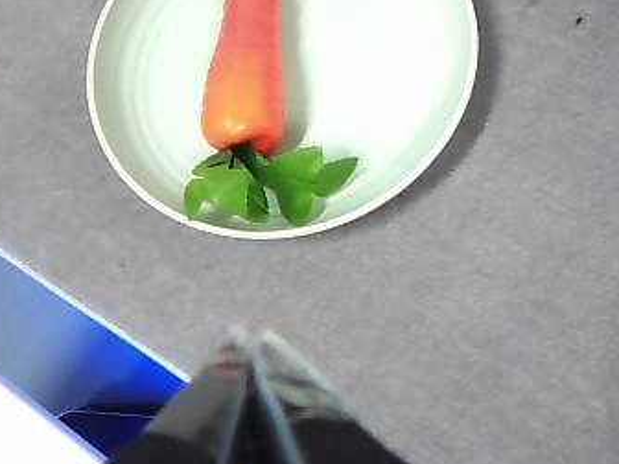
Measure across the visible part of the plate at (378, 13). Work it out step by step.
Physical size ≈ 19.3 cm
Edges: (89, 63), (476, 63)
Apparent size = 476 − 89 = 387 px
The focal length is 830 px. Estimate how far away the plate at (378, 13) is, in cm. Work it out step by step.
Distance from the camera = focal length × physical size ÷ apparent size = 830 × 19.3 ÷ 387 = 41.4 cm
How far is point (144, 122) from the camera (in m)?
0.43
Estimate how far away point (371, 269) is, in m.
0.39
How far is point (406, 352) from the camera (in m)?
0.38
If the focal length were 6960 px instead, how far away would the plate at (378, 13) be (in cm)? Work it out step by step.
Distance from the camera = focal length × physical size ÷ apparent size = 6960 × 19.3 ÷ 387 = 347.1 cm
